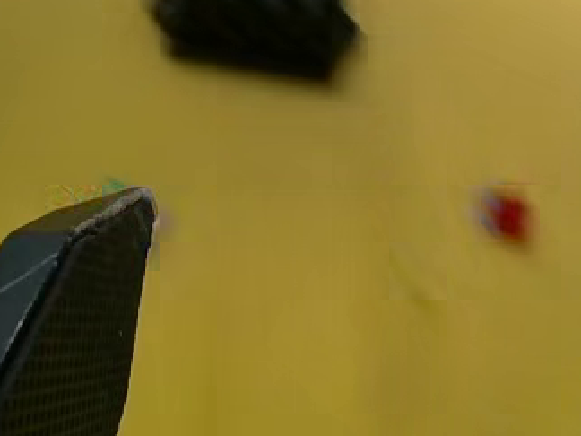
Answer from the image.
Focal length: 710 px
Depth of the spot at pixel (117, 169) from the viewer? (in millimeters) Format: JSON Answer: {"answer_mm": 221}
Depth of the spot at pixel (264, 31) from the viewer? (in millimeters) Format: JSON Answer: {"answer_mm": 240}
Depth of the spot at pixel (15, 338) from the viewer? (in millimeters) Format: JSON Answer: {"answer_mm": 66}
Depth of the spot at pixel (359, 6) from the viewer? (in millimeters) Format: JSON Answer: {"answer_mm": 290}
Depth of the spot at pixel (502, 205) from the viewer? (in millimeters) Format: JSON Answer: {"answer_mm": 242}
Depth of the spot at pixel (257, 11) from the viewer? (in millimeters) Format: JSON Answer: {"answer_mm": 238}
